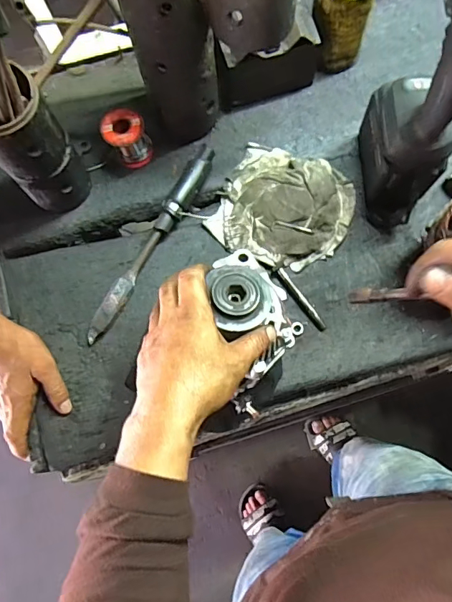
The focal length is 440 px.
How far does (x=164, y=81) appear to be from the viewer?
0.517 metres

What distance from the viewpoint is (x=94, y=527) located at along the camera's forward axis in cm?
31.0

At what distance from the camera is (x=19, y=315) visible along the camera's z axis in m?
0.562

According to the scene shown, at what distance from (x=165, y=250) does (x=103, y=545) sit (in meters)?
0.366

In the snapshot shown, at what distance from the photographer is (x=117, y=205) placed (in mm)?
602

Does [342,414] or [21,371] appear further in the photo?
[342,414]

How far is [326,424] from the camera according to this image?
46.95 inches

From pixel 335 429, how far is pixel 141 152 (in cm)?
89.6

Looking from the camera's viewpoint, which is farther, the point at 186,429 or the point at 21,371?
the point at 21,371

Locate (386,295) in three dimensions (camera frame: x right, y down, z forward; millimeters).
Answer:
(137, -4, 370)

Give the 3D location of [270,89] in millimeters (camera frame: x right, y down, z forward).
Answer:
(60, -276, 601)

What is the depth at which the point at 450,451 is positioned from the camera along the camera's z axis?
1.179 meters

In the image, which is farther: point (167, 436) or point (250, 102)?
point (250, 102)

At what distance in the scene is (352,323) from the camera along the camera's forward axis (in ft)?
1.804

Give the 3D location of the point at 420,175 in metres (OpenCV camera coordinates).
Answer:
(0.218, -0.139, 0.492)

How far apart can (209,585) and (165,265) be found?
95.5 cm

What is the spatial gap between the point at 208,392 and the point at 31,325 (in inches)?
12.07

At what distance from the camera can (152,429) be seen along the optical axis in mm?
336

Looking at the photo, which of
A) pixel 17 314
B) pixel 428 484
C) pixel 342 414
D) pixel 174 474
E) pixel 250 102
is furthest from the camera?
pixel 342 414

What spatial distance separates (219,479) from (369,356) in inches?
31.54

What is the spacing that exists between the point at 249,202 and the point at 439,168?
22.7 centimetres

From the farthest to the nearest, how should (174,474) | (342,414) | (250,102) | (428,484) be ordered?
(342,414)
(250,102)
(428,484)
(174,474)

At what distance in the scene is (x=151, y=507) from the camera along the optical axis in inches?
12.33
